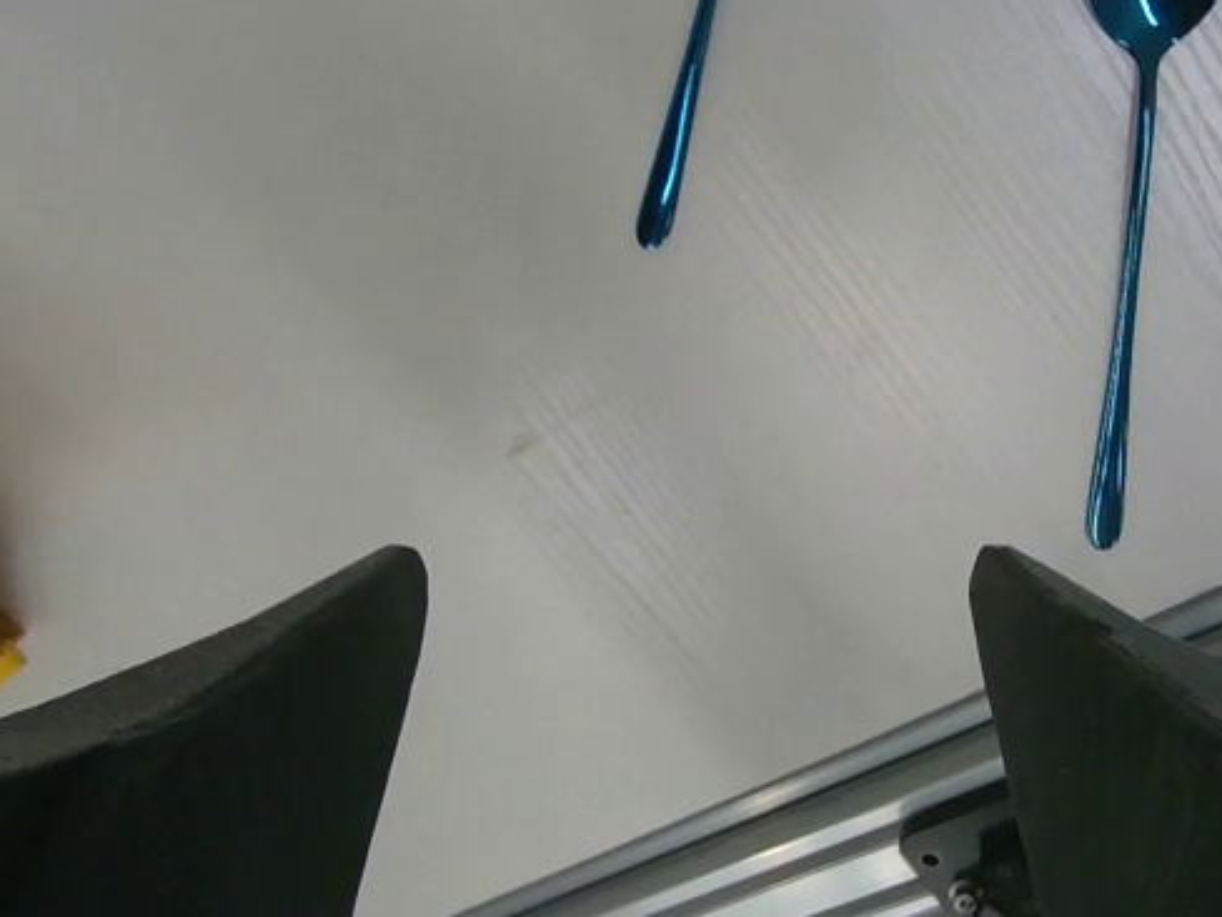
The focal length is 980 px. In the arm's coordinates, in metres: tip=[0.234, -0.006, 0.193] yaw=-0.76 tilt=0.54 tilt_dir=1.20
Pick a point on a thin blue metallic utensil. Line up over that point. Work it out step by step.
Thin blue metallic utensil: at (659, 201)
Spot straight below the gripper: (828, 285)
Error right in the picture ≈ -0.055 m
Error up in the picture ≈ 0.025 m
Picture right, in the arm's axes = (cos(yaw), sin(yaw)) = (cos(-0.76), sin(-0.76)) = (0.725, -0.689)
Picture up, in the arm's axes = (-sin(yaw), cos(yaw)) = (0.689, 0.725)
Move = error right × picture right + error up × picture up = -0.055 × (0.725, -0.689) + 0.025 × (0.689, 0.725) = (-0.023, 0.056) m
Goal = tip + move = (0.234, -0.006) + (-0.023, 0.056) = (0.211, 0.050) m
Distance to move = √((-0.023)² + 0.056²) = 0.061 m
Lined up already (within 0.02 m)? 0.061 ≥ 0.02, so no
